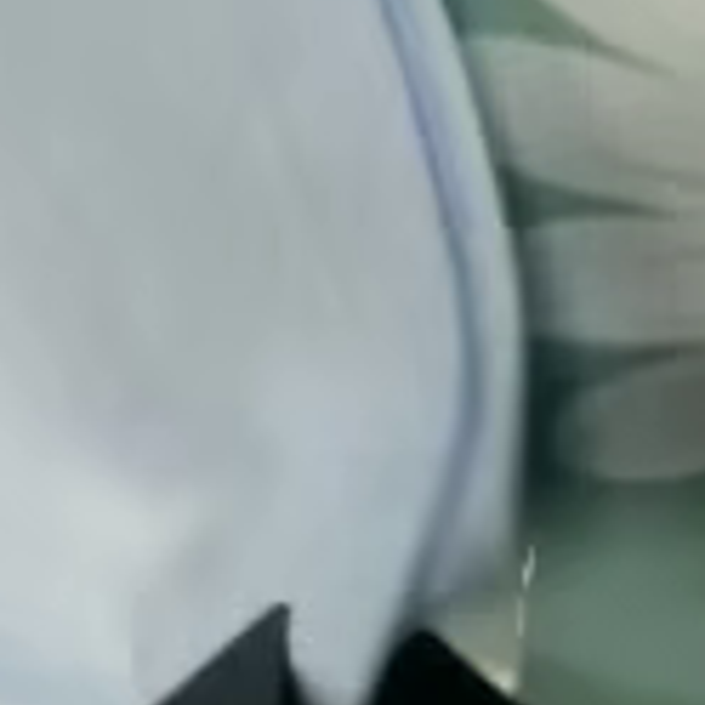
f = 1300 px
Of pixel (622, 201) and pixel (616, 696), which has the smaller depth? Pixel (622, 201).
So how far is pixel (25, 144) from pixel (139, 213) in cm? 1.4 cm.
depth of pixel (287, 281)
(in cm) 14.0 cm.
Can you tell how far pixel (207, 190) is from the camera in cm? 13.6 cm.
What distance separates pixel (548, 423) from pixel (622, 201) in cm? 3.0 cm.
